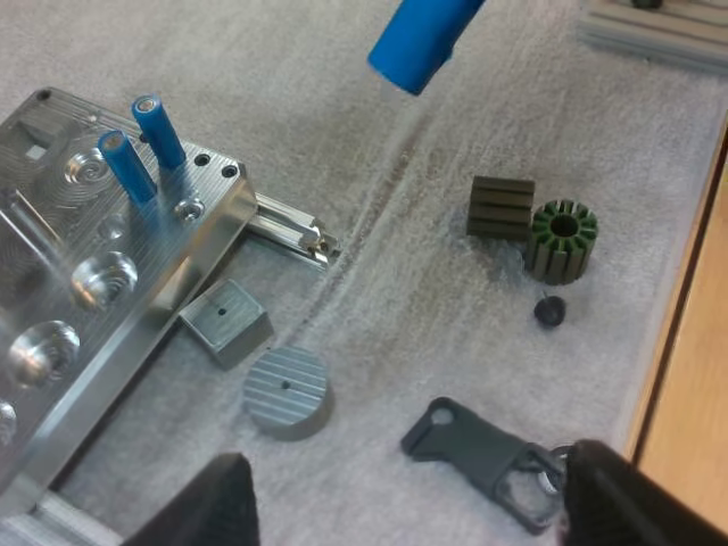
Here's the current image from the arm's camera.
1. Compared with pixel [344, 245], is pixel [290, 27] closer to the camera? Yes or no?
no
2. Compared with pixel [230, 295], is pixel [403, 147] closer to the camera? Yes or no?
no
3. Compared with pixel [602, 41], is pixel [485, 423] closer to the camera? Yes or no?
yes
4. Is pixel [141, 54] less than 20 centimetres from the camera? Yes or no?
no
5. Please determine how far apart pixel [230, 295] and pixel [344, 245] are.
roughly 8.8 centimetres
6. Judging from the image, how far is pixel [403, 147] from pixel [141, 54]?
roughly 25.0 centimetres
